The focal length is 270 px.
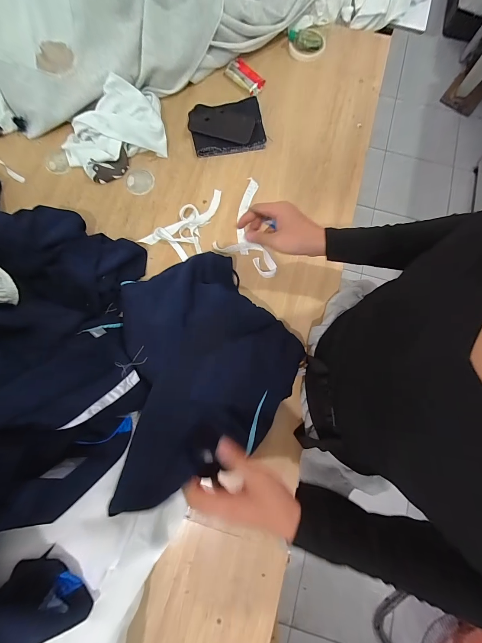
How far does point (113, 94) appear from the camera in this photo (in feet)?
2.020

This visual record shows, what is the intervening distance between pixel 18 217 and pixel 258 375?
58.5 cm

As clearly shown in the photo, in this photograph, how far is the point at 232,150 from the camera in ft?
2.127

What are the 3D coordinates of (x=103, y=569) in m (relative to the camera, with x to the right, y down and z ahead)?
(-0.180, 0.324, 0.352)

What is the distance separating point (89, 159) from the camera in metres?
0.600

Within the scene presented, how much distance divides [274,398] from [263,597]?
346mm

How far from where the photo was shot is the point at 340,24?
714 mm

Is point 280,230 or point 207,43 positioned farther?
point 207,43

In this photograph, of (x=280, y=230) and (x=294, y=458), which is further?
(x=294, y=458)

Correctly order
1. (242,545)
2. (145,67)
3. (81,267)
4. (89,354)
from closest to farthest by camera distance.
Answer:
(89,354)
(242,545)
(81,267)
(145,67)

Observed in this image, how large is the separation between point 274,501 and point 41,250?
23.90 inches

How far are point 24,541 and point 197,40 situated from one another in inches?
38.89

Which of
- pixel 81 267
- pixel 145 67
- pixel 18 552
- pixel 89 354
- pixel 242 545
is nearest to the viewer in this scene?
pixel 18 552

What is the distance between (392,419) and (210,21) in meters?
0.891

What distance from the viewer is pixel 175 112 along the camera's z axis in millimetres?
671

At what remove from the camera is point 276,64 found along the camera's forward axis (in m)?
0.699

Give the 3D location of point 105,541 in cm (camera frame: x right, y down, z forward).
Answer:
(-18.0, 29.3, 35.8)

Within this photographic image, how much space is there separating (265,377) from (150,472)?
232 mm

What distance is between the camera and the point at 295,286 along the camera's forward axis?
582 millimetres

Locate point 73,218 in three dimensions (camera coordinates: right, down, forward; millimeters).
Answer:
(-350, -215, 562)

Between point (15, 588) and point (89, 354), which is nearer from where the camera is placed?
point (15, 588)

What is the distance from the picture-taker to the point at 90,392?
1.335ft

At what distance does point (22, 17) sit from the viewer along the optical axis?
0.597 meters
